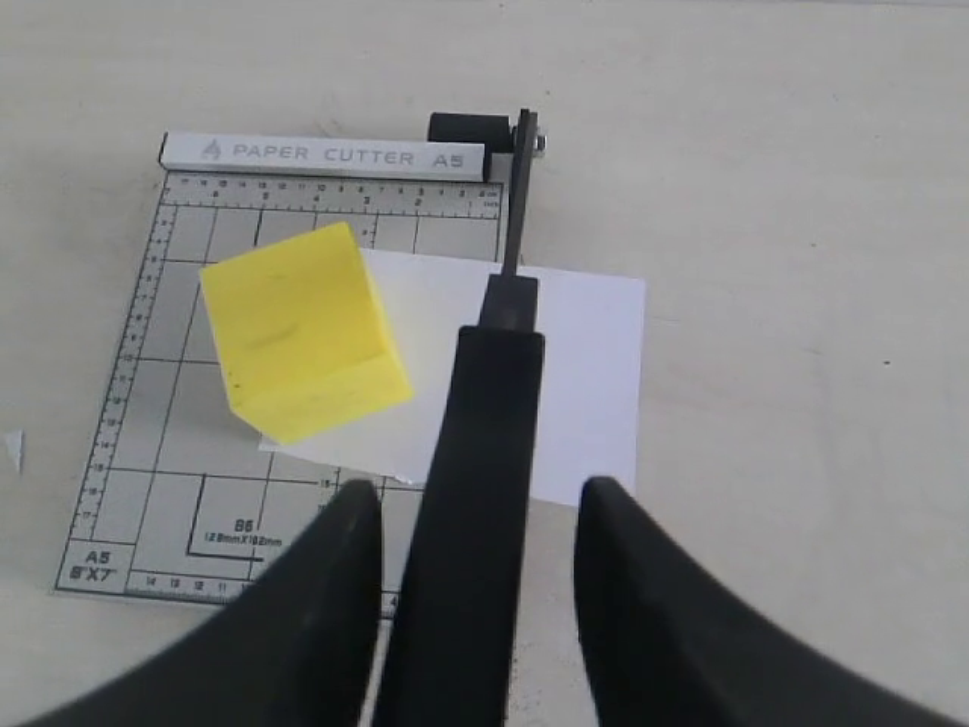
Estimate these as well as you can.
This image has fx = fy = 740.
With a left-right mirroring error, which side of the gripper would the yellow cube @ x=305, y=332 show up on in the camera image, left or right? right
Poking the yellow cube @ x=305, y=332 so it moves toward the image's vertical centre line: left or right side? left
